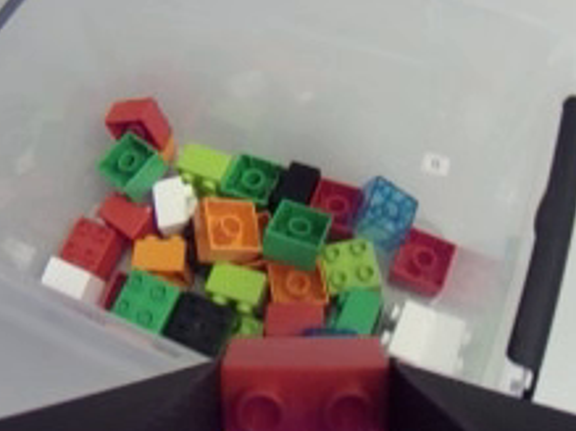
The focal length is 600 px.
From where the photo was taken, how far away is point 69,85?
45.9 cm

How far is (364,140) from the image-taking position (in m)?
0.41

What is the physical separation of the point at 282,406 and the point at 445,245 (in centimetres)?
26.7

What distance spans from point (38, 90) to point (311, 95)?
8.96 inches

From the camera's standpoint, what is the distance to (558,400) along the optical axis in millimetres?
323

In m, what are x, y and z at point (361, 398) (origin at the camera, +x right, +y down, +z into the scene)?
(0.012, 0.031, 0.097)

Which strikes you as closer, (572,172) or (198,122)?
(572,172)

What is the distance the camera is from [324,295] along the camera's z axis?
13.18 inches

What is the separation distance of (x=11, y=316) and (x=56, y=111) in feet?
0.55

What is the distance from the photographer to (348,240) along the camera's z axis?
1.171ft

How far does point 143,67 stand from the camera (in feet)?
1.51

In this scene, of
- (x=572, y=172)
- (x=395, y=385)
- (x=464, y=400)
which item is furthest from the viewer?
(x=572, y=172)

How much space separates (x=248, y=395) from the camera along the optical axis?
0.321 ft

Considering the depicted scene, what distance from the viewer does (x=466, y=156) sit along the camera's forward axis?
401 mm

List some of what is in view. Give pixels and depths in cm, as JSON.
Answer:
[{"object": "red brick", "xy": [303, 421], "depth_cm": 10.0}]

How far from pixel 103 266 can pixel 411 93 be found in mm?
247

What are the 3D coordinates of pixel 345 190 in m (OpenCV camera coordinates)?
(0.036, -0.015, 0.369)

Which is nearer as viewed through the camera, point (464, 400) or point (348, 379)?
point (464, 400)
